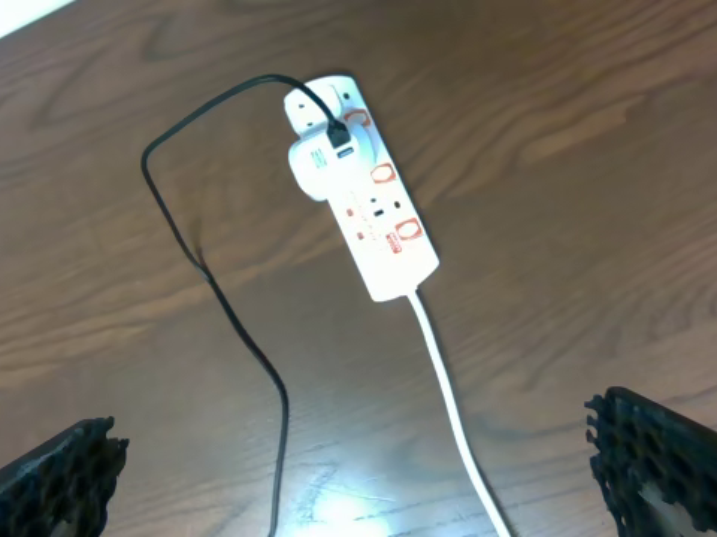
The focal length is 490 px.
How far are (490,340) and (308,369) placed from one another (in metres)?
0.16

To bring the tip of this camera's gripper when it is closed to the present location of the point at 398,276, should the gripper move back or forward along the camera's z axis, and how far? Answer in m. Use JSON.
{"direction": "forward", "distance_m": 0.315}

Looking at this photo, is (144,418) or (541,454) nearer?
(541,454)

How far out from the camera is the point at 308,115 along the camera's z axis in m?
0.42

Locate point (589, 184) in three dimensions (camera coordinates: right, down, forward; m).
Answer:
(0.200, -0.073, 0.429)

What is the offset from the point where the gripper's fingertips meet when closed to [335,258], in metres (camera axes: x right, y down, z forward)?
(-0.017, -0.043, 0.347)

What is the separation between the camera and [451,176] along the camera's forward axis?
1.441 feet

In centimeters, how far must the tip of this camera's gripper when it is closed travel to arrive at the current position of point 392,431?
35.0

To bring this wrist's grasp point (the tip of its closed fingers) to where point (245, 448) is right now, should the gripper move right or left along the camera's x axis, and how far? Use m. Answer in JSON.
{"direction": "left", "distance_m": 0.098}

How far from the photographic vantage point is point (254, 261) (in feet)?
1.47

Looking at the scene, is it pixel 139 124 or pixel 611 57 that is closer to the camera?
pixel 611 57

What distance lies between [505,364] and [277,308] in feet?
0.68

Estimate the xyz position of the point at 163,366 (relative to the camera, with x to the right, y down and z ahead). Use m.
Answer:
(-0.184, 0.092, 0.447)

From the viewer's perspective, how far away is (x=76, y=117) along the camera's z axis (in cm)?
47.4

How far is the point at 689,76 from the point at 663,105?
33 mm

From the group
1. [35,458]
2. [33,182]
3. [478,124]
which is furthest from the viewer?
[33,182]

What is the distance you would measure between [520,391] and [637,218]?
178 mm

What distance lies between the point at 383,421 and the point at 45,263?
14.27 inches

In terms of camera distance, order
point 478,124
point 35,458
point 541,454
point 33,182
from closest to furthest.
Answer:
point 35,458, point 541,454, point 478,124, point 33,182

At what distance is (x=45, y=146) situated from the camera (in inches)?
18.66

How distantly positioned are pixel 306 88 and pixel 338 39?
0.239 ft

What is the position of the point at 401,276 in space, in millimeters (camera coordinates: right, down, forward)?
(35, 7, 410)

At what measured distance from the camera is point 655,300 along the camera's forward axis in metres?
0.42

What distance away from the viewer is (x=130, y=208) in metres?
0.46

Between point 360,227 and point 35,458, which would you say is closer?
point 35,458

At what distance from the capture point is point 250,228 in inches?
17.73

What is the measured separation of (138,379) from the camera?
1.469 feet
